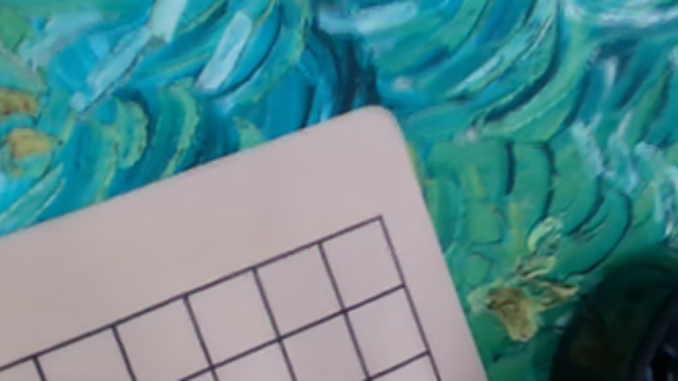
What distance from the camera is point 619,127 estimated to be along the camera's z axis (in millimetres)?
333

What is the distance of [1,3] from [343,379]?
0.151m

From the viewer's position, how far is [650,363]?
29.0 centimetres

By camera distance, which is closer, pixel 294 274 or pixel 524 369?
pixel 294 274

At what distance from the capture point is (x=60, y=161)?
0.263 meters

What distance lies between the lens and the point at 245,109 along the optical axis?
28.3 cm

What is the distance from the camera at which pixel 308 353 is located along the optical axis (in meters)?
0.286

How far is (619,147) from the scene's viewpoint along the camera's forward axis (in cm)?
33.2

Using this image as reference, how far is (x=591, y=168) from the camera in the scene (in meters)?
0.328

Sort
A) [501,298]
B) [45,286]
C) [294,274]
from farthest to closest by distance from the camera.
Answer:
[501,298] > [294,274] > [45,286]

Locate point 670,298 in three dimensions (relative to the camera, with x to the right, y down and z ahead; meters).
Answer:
(0.099, 0.032, 0.277)

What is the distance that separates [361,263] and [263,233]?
3.4 cm

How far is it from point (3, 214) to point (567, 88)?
192 mm

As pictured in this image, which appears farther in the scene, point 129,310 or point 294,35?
point 294,35

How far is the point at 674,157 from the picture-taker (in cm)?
34.1

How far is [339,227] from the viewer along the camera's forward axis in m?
0.292

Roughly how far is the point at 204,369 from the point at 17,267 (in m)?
0.062

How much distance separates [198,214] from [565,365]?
5.45 inches

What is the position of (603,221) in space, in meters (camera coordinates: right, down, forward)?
(0.094, 0.011, 0.329)

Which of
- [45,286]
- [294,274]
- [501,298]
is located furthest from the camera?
[501,298]

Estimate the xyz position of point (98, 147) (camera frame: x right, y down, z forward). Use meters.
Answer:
(-0.070, -0.012, 0.267)

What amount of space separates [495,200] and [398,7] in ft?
0.238
